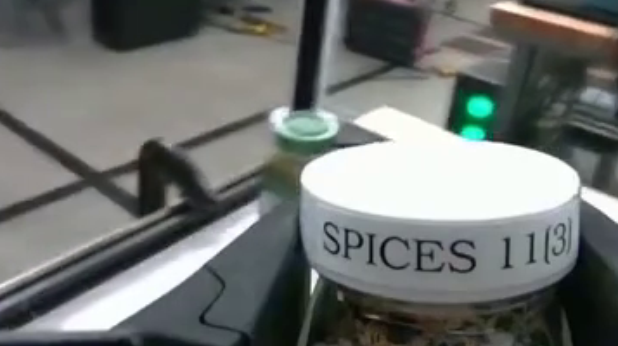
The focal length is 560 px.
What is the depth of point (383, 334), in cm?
7.9
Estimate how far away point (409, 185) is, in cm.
8.4
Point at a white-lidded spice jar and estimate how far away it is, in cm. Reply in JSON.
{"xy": [440, 227], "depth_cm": 7.4}
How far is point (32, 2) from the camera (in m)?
3.174
